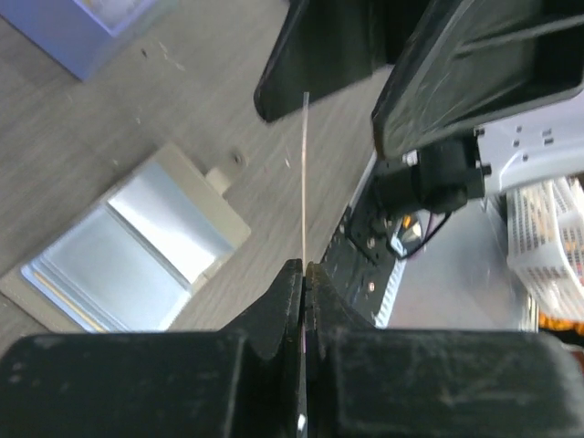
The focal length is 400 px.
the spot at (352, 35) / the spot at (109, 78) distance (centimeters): 24
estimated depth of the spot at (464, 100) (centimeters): 12
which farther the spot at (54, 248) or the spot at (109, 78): spot at (109, 78)
